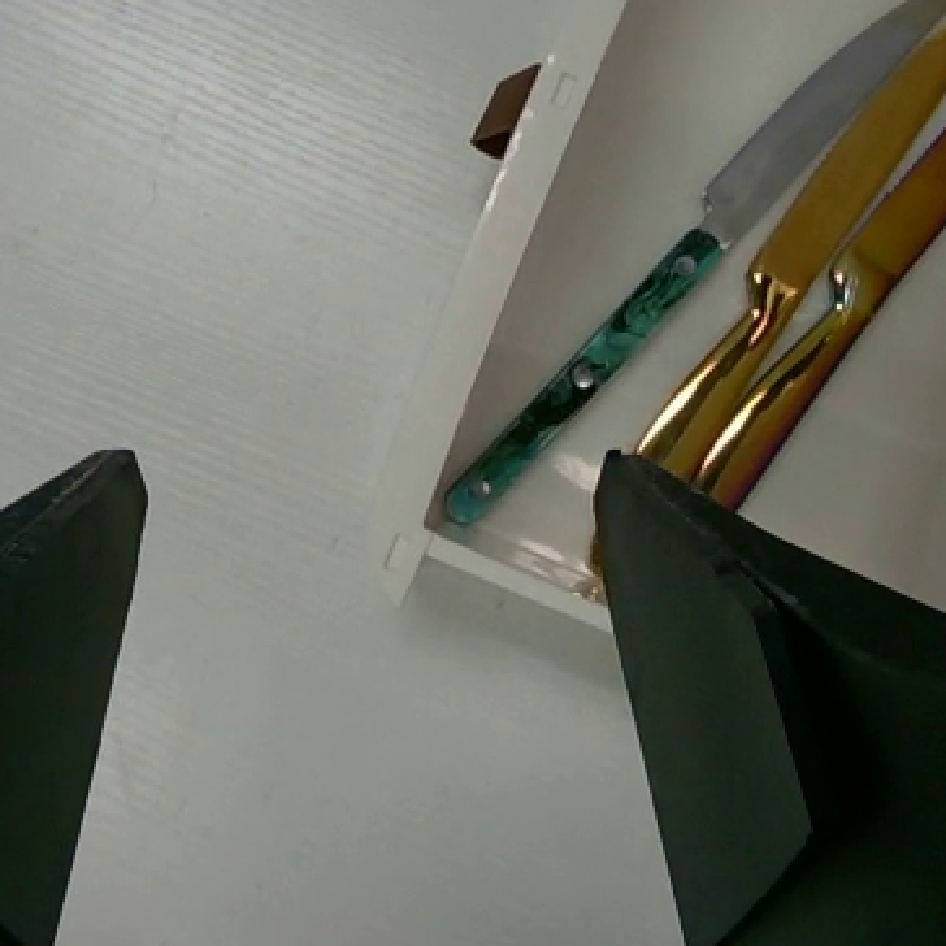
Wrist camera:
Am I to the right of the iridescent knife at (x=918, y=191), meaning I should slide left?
No.
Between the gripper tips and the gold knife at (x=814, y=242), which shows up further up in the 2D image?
The gold knife at (x=814, y=242).
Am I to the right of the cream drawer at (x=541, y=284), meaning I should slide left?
No.
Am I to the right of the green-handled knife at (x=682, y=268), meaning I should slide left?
No.
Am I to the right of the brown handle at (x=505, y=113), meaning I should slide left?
No.
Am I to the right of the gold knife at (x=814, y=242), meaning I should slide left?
No.
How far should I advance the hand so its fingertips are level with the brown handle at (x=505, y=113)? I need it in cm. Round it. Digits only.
15
